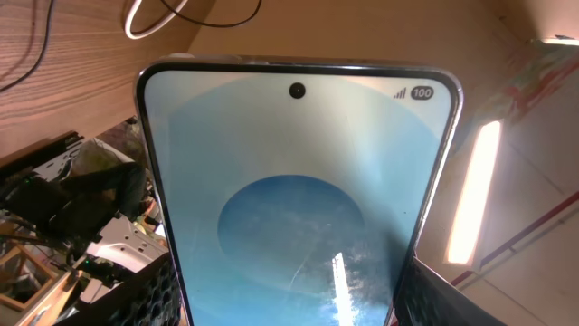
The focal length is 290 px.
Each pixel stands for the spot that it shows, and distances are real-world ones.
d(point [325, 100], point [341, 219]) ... 1.3 inches
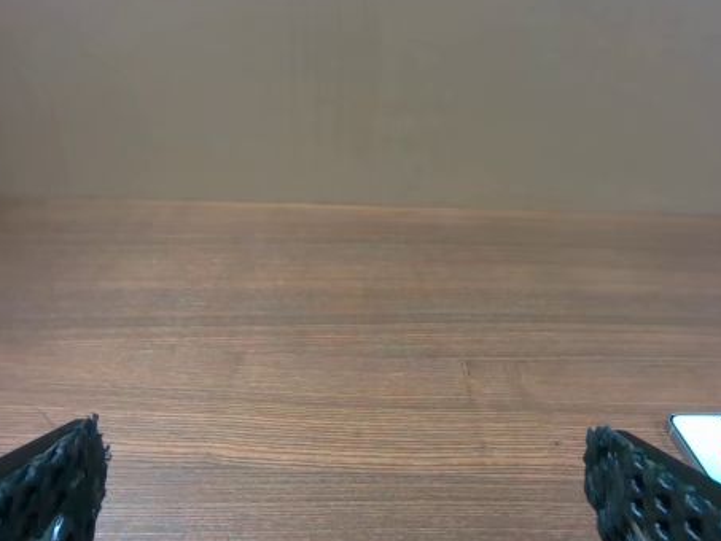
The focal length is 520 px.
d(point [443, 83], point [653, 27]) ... 8.6 inches
